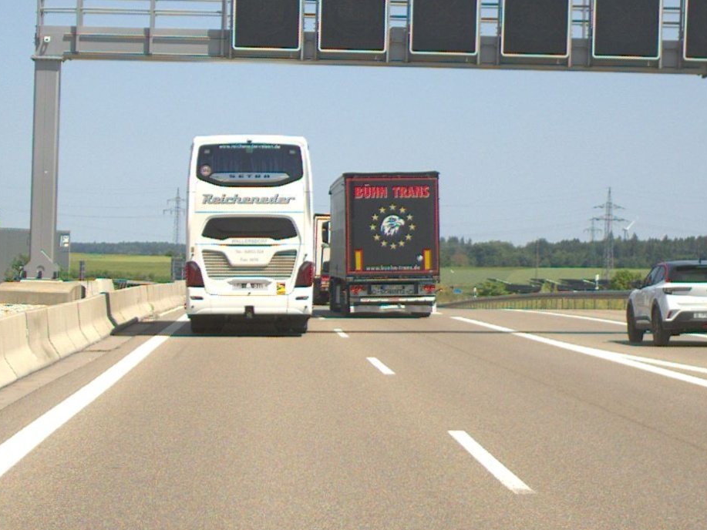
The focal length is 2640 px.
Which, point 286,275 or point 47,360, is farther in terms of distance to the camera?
point 286,275

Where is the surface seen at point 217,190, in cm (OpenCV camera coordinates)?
(-262, -142, 5103)

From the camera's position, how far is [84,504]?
16022 millimetres

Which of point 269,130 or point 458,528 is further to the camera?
point 269,130

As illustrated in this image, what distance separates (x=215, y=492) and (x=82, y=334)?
24816mm

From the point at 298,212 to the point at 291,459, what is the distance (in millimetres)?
31474

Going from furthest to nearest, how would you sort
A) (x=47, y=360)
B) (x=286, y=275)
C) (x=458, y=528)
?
(x=286, y=275), (x=47, y=360), (x=458, y=528)

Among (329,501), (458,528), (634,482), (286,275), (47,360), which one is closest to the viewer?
(458,528)

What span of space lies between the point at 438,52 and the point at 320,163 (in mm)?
4393

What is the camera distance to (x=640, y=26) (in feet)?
178

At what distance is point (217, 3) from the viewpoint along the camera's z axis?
54.1m

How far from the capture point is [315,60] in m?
54.3

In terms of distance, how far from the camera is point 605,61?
54.5m

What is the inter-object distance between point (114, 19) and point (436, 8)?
6624 millimetres

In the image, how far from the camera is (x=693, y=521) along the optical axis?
49.9ft

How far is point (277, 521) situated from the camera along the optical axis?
594 inches

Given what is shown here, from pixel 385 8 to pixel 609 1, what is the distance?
15.1ft

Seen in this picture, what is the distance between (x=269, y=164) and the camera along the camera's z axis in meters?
51.2

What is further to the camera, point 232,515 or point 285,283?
point 285,283

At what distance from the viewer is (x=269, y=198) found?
167 ft

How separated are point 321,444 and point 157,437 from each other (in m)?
1.60

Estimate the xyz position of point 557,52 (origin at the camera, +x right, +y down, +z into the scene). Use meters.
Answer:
(4.18, -4.32, 54.16)

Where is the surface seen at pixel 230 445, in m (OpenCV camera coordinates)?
(-0.97, 1.43, 20.97)
